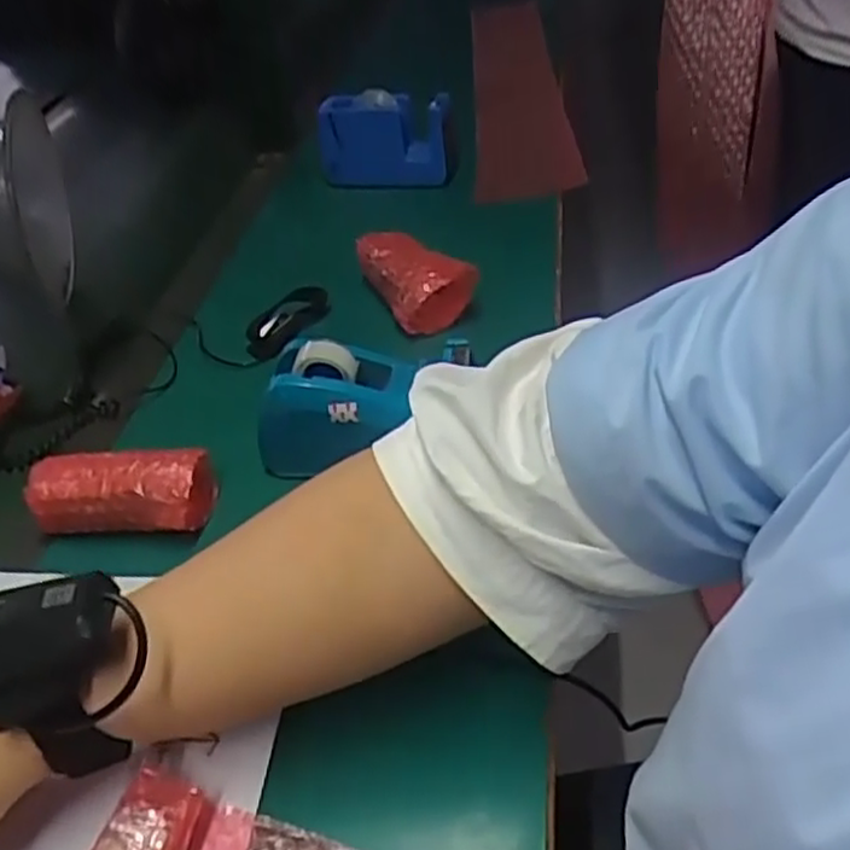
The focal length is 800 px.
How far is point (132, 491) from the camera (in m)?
0.465
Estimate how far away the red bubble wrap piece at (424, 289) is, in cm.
64.3
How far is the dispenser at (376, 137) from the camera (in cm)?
82.0
